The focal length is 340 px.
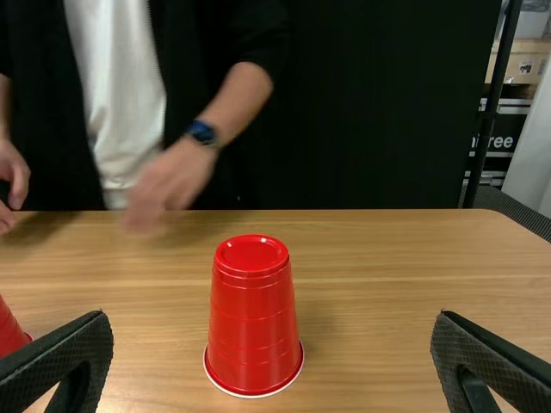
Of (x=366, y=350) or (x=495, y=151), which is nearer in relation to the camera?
(x=366, y=350)

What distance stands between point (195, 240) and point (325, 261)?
0.680 ft

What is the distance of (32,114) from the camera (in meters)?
0.603

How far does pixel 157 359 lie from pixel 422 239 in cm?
42.9

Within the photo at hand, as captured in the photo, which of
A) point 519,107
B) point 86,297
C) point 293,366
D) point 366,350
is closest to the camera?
point 293,366

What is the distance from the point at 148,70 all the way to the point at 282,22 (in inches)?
10.11

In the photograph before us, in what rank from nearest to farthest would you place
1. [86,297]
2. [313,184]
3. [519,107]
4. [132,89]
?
[86,297] → [132,89] → [313,184] → [519,107]

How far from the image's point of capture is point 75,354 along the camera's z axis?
79 millimetres

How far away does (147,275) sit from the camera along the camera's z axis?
1.455ft

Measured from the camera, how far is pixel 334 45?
0.795m

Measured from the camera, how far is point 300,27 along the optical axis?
0.764 m

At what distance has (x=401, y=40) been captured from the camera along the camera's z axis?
81.4 cm

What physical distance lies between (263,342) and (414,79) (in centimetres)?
81.9

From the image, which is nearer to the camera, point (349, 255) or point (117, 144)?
point (349, 255)

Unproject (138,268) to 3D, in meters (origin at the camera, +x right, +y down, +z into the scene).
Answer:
(-0.182, 0.083, 0.461)

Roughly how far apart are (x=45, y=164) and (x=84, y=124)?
0.392 ft

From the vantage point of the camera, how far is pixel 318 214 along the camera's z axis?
2.069 ft

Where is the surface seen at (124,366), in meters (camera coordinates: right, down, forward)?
(-0.136, 0.148, 0.309)

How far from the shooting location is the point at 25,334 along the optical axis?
33.3 cm

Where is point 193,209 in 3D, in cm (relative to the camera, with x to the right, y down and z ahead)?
(-15.9, 0.3, 69.6)

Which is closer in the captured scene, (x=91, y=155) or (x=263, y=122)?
(x=91, y=155)

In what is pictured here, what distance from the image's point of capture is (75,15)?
0.548 meters

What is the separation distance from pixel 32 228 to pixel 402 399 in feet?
2.004
